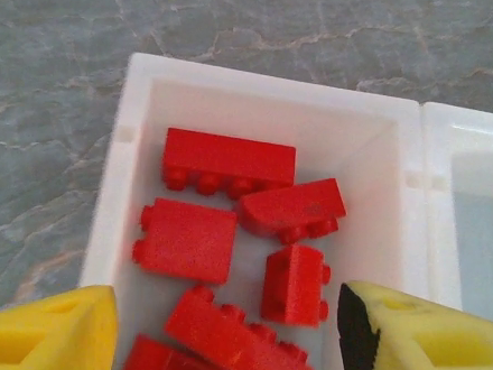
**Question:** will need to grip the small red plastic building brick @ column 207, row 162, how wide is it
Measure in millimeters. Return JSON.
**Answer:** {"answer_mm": 26}

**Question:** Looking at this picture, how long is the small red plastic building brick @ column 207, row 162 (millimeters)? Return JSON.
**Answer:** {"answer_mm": 63}

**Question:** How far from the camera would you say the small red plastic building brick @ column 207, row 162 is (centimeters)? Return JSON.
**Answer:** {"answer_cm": 20.7}

